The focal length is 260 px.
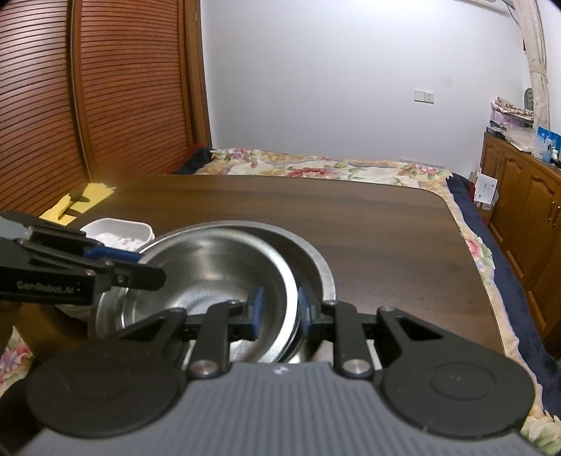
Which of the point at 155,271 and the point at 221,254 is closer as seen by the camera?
the point at 155,271

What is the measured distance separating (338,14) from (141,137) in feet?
5.61

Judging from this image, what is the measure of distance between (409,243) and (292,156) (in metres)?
1.32

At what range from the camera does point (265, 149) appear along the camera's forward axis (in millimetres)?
2247

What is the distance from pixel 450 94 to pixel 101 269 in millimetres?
2257

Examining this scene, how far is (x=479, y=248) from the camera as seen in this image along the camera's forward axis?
2.136 feet

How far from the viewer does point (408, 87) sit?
160.4 centimetres

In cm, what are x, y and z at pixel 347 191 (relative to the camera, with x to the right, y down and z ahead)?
(10.6, -6.2, 40.3)

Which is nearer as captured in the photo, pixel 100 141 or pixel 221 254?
pixel 221 254

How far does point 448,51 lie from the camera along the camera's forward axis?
1.31m

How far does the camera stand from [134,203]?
0.43m

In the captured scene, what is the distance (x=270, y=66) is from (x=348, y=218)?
2.04 meters

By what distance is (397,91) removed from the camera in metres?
1.65

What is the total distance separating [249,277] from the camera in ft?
0.59

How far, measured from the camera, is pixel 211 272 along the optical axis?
0.19 metres

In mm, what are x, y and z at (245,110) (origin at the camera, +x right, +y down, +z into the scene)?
(-313, -1061, 2112)

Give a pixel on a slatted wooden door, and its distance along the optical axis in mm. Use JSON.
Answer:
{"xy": [88, 88], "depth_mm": 671}
